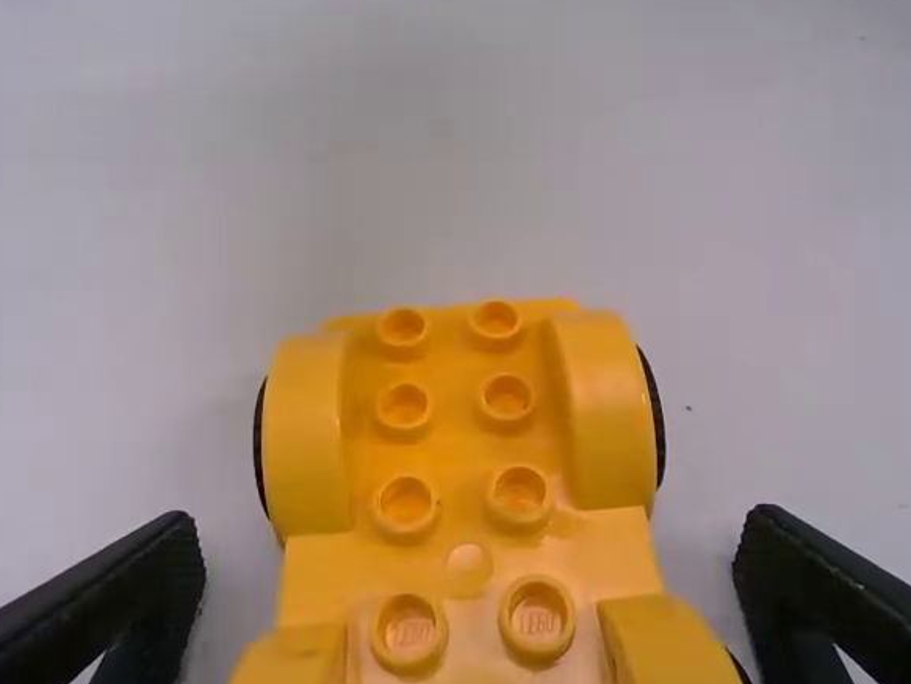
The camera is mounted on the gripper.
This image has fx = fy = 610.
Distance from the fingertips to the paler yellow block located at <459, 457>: 1.4 cm.
